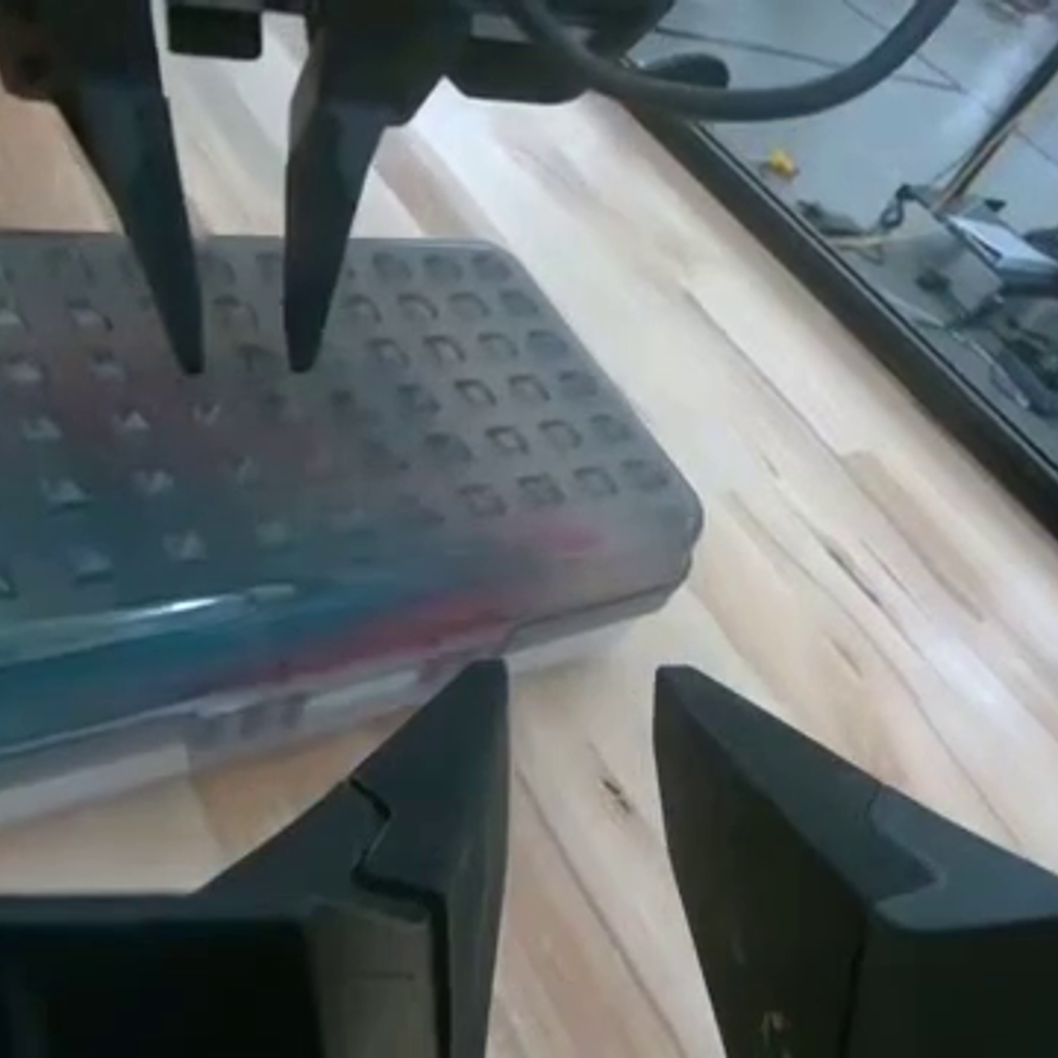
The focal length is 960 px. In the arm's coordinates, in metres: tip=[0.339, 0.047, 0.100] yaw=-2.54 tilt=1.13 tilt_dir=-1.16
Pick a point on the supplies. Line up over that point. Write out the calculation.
Supplies: at (289, 630)
Spot straight below the gripper: (317, 1007)
Error right in the picture ≈ -0.026 m
Error up in the picture ≈ 0.048 m
Picture right, in the arm's axes = (cos(yaw), sin(yaw)) = (cos(-2.54), sin(-2.54)) = (-0.824, -0.566)
Picture up, in the arm's axes = (-sin(yaw), cos(yaw)) = (0.566, -0.824)
Move = error right × picture right + error up × picture up = -0.026 × (-0.824, -0.566) + 0.048 × (0.566, -0.824) = (0.049, -0.025) m
Goal = tip + move = (0.339, 0.047) + (0.049, -0.025) = (0.388, 0.022) m
Length of the move = √(0.049² + (-0.025)²) = 0.055 m
Lined up to begin with (within 0.02 m)? 0.055 ≥ 0.02, so no
